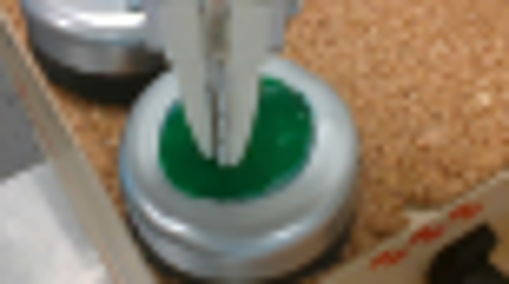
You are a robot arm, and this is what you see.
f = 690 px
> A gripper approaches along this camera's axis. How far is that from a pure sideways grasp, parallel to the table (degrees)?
57
